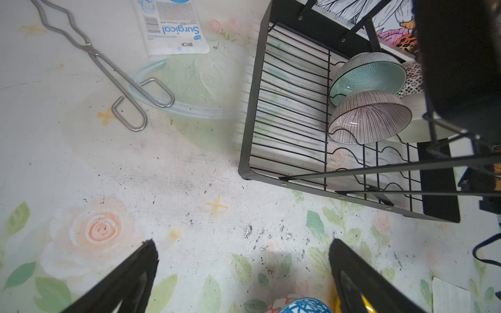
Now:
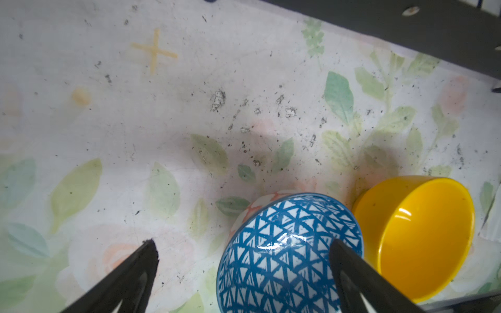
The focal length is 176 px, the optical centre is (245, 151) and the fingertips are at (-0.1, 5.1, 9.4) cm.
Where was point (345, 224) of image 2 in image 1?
out of view
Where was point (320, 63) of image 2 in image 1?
[303, 206]
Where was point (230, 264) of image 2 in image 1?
out of view
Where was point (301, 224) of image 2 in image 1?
out of view
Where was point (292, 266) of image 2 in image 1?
out of view
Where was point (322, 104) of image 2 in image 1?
[306, 230]
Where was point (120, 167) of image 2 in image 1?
[188, 279]
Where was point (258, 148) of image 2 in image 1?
[270, 261]
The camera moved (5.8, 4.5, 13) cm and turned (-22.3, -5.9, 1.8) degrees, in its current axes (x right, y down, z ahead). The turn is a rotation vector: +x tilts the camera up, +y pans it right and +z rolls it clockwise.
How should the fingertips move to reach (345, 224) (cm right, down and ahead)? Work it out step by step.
Same point in image 1: out of view, so can't triangulate
Depth ~ 14.0 cm
Right of the camera ~ 8.0 cm
Down from the camera ~ 5.4 cm
Offset = (right, down, depth) - fingertips = (8.0, 5.4, 14.0) - (-0.1, 5.1, 9.4) = (8.1, 0.3, 4.6) cm
If I closed now, would that point be between the fingertips? no
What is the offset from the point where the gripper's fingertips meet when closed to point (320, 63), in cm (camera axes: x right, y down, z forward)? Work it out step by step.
Same point in image 1: (303, 206)
Lens distortion: small, but non-square pixels can throw off triangulation
Depth ~ 17.0 cm
Right of the camera ~ 7.3 cm
Down from the camera ~ -7.9 cm
Offset = (right, down, depth) - fingertips = (7.3, -7.9, 17.0) - (-0.1, 5.1, 9.4) = (7.4, -13.0, 7.6) cm
If I closed now, would that point be between the fingertips? no
